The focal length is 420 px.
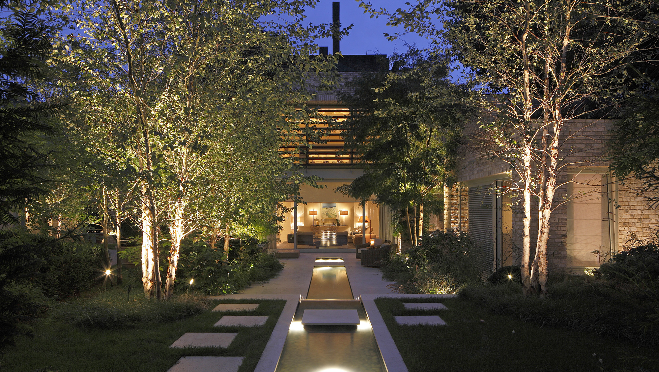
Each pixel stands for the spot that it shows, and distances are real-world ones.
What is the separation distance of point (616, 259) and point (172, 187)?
21.9 ft

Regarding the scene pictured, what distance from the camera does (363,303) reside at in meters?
6.97

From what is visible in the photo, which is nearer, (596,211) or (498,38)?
(498,38)

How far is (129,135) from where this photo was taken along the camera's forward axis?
5488 mm

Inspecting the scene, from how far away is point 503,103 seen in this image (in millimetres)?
6160

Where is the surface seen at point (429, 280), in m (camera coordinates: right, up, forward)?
(1.97, -1.86, 8.21)

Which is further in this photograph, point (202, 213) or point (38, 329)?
point (202, 213)

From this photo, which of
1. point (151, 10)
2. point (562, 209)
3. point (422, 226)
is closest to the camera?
point (151, 10)

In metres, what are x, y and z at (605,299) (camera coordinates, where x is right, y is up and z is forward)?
(3.56, -1.47, 5.36)

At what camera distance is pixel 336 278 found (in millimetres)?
10750

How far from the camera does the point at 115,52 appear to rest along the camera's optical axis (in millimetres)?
6023

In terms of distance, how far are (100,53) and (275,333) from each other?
172 inches

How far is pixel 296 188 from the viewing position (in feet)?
26.2

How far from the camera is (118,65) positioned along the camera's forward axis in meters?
5.84

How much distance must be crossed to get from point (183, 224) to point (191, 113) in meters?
1.93

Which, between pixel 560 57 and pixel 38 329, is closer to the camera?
pixel 38 329

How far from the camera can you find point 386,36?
655 cm

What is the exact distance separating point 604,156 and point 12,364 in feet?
29.5

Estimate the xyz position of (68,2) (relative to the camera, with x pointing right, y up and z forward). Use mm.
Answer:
(-3447, 2425, 5492)

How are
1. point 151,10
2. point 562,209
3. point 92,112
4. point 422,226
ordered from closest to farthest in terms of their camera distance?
1. point 151,10
2. point 92,112
3. point 562,209
4. point 422,226

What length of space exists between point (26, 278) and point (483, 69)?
975cm

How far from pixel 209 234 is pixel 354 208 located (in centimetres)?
1400

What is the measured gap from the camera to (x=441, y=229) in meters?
13.8
